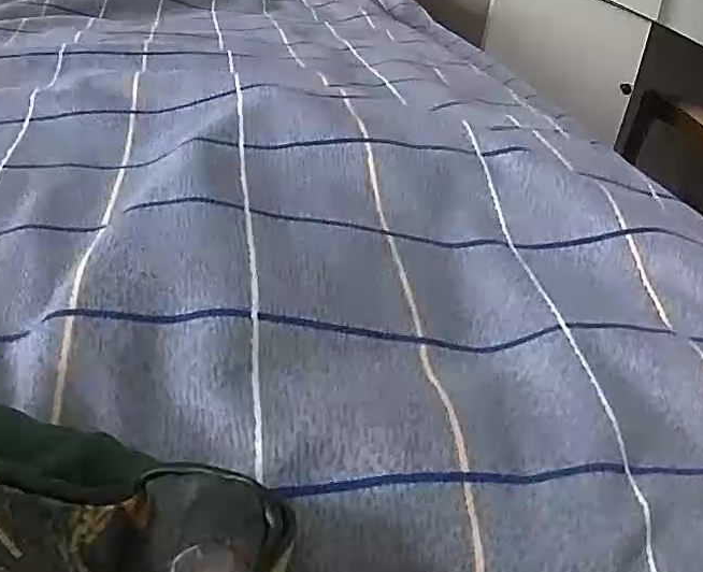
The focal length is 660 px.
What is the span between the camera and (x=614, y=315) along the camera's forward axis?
0.700ft

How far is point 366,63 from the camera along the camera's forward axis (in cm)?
45.3

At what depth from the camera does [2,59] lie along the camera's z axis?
0.364 m

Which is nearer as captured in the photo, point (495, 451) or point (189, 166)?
point (495, 451)

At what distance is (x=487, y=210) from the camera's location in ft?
0.839

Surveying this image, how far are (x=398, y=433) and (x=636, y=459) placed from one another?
7.0 centimetres

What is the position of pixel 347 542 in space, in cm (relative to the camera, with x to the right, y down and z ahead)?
(0.0, 5.2, 12.8)

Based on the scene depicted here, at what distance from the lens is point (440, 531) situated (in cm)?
13.4

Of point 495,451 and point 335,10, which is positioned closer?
point 495,451

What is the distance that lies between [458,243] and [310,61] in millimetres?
248

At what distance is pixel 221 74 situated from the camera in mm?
363

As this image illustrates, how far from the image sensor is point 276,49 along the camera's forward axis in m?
0.452

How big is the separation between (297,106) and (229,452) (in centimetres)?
21.6

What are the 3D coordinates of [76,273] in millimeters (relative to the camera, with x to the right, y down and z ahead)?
(-79, -6, 181)

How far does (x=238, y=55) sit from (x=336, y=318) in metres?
0.292

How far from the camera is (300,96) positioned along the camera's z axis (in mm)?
334

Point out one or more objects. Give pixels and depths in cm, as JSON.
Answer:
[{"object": "blue checked duvet", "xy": [390, 273], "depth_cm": 21.0}]

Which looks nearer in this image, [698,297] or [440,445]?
[440,445]
